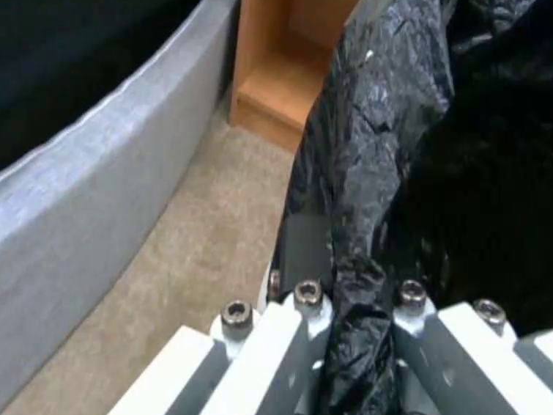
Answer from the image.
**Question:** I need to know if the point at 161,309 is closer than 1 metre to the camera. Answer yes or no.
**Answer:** Yes.

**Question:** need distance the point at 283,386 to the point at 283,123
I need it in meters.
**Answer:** 0.676 metres.

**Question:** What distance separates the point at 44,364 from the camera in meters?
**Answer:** 0.438 metres.

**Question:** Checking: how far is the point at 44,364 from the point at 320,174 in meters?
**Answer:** 0.446 metres.

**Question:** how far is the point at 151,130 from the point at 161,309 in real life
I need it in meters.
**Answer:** 0.183 metres.

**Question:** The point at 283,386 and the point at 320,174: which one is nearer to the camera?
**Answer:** The point at 283,386.

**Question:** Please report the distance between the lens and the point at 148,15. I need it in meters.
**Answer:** 0.482 metres.

